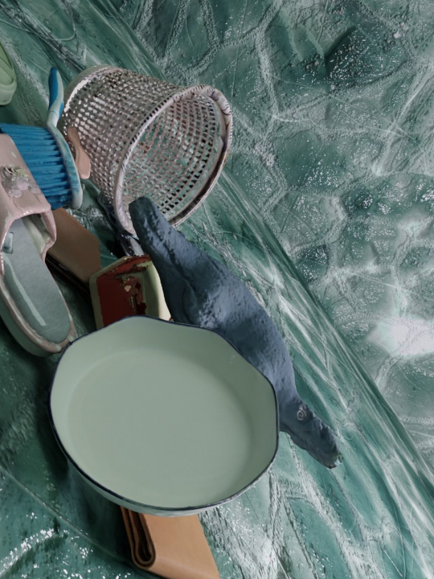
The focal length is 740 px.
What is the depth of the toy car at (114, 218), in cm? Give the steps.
Endpoints: (97, 196), (137, 238)
Physical span ≈ 8.8 cm
Span in the image = √((137 − 97)² + (238 − 196)²) = 58 px
Distance from the camera = focal length × physical span / span in the image = 740 × 8.8 / 58 = 112.3 cm
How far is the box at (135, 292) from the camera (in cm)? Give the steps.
Endpoints: (90, 298), (161, 286)
Physical span ≈ 8.5 cm
Span in the image = √((161 − 90)² + (298 − 286)²) = 72 px
Distance from the camera = focal length × physical span / span in the image = 740 × 8.5 / 72 = 87.4 cm
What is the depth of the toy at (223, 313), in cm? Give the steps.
Endpoints: (136, 231), (335, 437)
Physical span ≈ 31.4 cm
Span in the image = √((335 − 136)² + (437 − 231)²) = 286 px
Distance from the camera = focal length × physical span / span in the image = 740 × 31.4 / 286 = 81.2 cm
